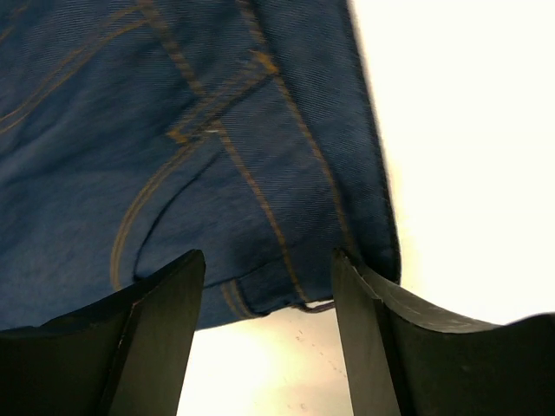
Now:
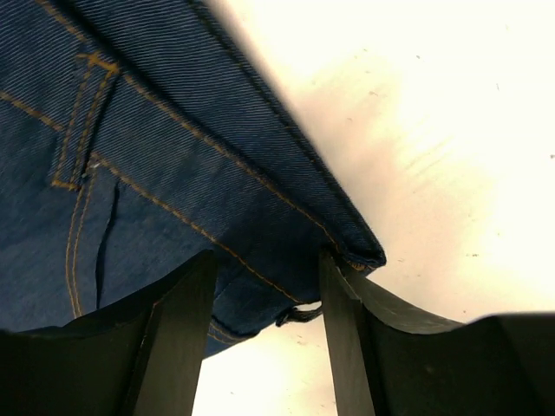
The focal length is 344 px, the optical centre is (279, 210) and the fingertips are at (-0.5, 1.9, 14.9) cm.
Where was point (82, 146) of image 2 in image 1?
[215, 113]
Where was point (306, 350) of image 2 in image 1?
[301, 347]
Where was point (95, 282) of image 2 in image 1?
[151, 226]
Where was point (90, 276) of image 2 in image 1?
[150, 219]
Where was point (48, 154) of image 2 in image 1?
[180, 109]
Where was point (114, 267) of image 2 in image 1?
[171, 219]
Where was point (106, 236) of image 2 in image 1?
[180, 191]
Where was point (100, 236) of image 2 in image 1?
[177, 189]
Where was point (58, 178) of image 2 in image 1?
[179, 130]
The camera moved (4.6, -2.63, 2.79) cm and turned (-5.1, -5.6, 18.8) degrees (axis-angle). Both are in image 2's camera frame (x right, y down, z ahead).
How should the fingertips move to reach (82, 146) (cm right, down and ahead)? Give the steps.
Same point in image 1: (215, 113)
Lens distortion: small
With the camera's turn undone = (215, 113) rotated by (5.1, 5.6, -18.8) degrees = (215, 103)
Shift in x = 215 − 82 = 133 px
Pixels from centre = 215 − 279 = -64 px
Depth = (focal length × move right − pixels from centre × move ahead) ÷ shift = (344 × 4.6 − (-64) × 2.79) ÷ 133 = (1582.4 − (-178.56)) ÷ 133 = 1760.96 ÷ 133 = 13.2 cm
Right of the camera = (x − centre x) × depth ÷ focal length = (82 − 279) × 13.2 ÷ 344 = -7.6 cm
Down from the camera = (y − centre y) × depth ÷ focal length = (146 − 210) × 13.2 ÷ 344 = -2.5 cm
From the fingertips = (right, down, depth) − fingertips = (-7.6, -2.5, 13.2) − (-0.5, 1.9, 14.9) = (-7.1, -4.4, -1.7) cm
Between the fingers? no
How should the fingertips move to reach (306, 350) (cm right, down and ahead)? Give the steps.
Same point in image 1: (301, 347)
Lens distortion: small
With the camera's turn undone = (301, 347) rotated by (5.1, 5.6, -18.8) degrees = (371, 296)
Shift in x = 371 − 306 = 65 px
Pixels from centre = 371 − 279 = 92 px
Depth = (focal length × move right − pixels from centre × move ahead) ÷ shift = (344 × 4.6 − 92 × 2.79) ÷ 65 = (1582.4 − 256.68) ÷ 65 = 1325.72 ÷ 65 = 20.4 cm
Right of the camera = (x − centre x) × depth ÷ focal length = (306 − 279) × 20.4 ÷ 344 = 1.6 cm
Down from the camera = (y − centre y) × depth ÷ focal length = (350 − 210) × 20.4 ÷ 344 = 8.3 cm
From the fingertips = (right, down, depth) − fingertips = (1.6, 8.3, 20.4) − (-0.5, 1.9, 14.9) = (2.1, 6.4, 5.5) cm
Between the fingers? no
